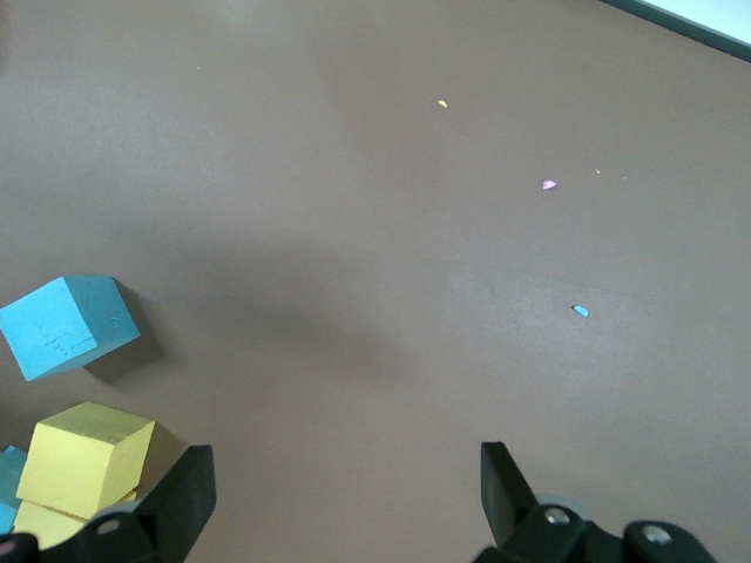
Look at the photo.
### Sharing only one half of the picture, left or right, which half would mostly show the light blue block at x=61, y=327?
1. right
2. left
2. left

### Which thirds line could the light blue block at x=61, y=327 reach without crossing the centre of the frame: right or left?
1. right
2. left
2. left

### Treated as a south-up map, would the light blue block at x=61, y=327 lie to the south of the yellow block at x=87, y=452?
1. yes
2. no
1. yes

